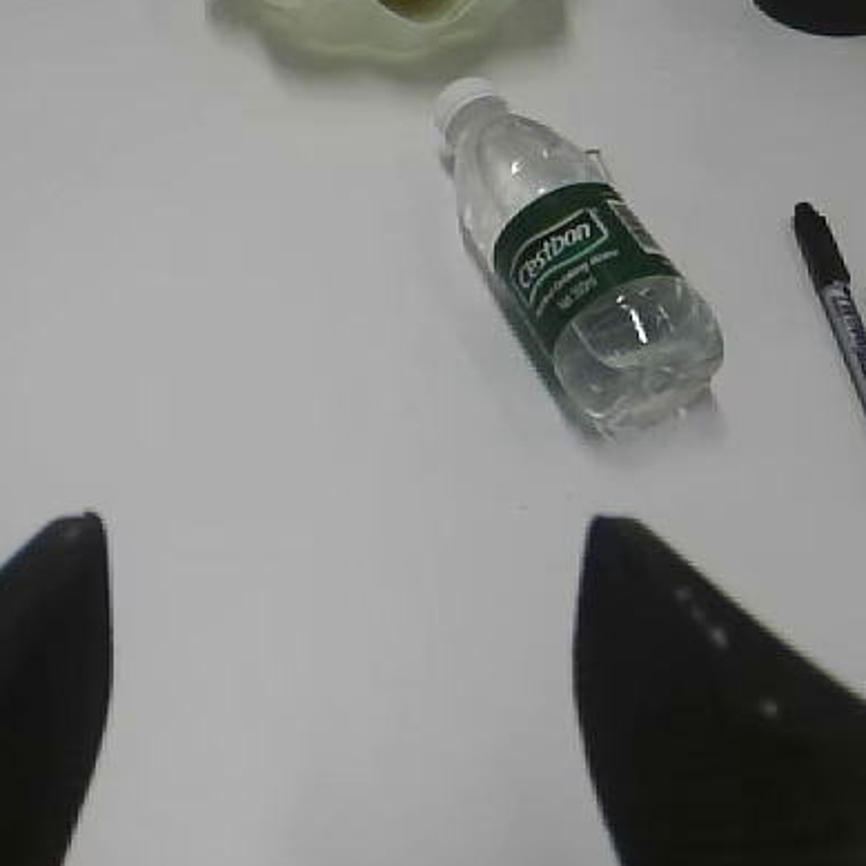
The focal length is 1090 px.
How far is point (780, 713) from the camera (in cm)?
8.0
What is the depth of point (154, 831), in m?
0.329
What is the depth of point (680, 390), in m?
0.405
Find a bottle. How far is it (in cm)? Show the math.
Pixel: (633, 341)
Opposite edges: (503, 285), (627, 210)
Apparent span = √((627 − 503)² + (285 − 210)²) = 145 px
Actual span ≈ 5.4 cm
Depth = focal length × actual span / apparent span = 1090 × 5.4 / 145 = 40.6 cm
